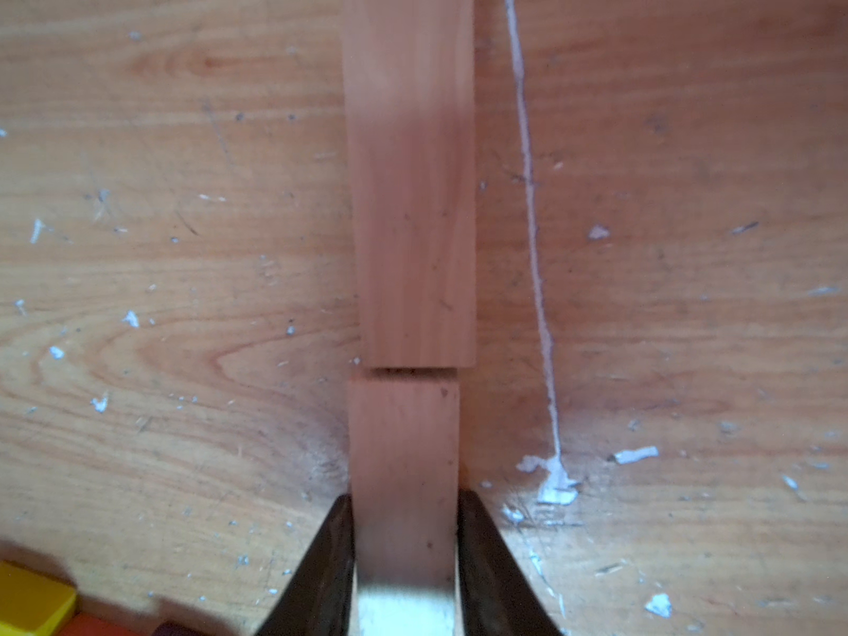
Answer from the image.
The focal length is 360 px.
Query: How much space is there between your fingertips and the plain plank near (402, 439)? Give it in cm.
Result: 3 cm.
